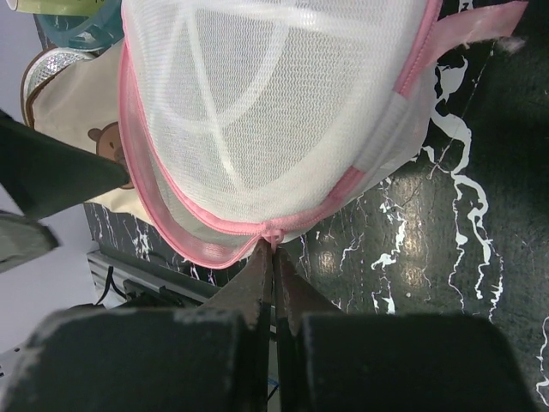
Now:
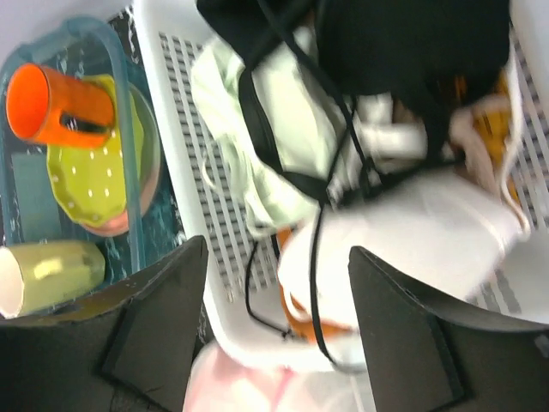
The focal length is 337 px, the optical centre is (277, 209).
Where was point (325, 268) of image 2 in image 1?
out of view
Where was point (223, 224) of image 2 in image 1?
out of view
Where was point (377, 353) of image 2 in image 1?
on the gripper
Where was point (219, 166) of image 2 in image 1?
out of view
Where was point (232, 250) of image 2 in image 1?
out of view
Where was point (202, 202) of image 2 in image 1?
out of view
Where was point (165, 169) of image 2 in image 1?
out of view
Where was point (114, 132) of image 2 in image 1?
out of view
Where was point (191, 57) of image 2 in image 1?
out of view
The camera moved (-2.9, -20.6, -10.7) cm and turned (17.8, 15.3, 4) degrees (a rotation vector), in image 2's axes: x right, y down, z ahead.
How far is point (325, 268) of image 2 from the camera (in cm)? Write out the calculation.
Same point in image 1: out of view, so can't triangulate
Depth ~ 21.5 cm
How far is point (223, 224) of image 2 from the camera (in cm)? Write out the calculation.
Same point in image 1: out of view, so can't triangulate
Depth ~ 29.6 cm
